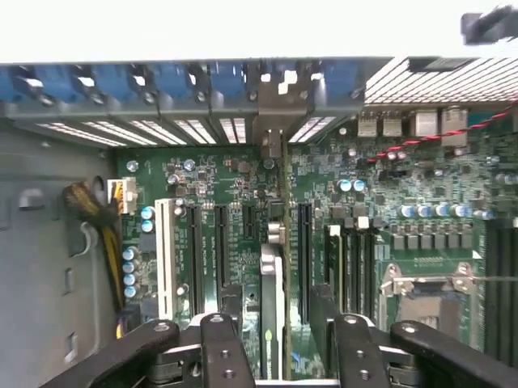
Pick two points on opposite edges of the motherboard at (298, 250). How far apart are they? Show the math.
Physical span ≈ 28.9 cm
Opposite edges: (124, 262), (512, 236)
Span in pixels = √((512 − 124)² + (262 − 236)²) = 389 px
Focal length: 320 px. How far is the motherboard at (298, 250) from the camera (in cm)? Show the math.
Depth = focal length × physical span / span in pixels = 320 × 28.9 / 389 = 23.8 cm
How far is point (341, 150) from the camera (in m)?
0.23
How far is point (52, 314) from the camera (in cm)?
16.3
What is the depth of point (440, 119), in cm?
21.0
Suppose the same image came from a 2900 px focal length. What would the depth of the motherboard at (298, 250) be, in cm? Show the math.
Depth = focal length × physical span / span in pixels = 2900 × 28.9 / 389 = 215.4 cm
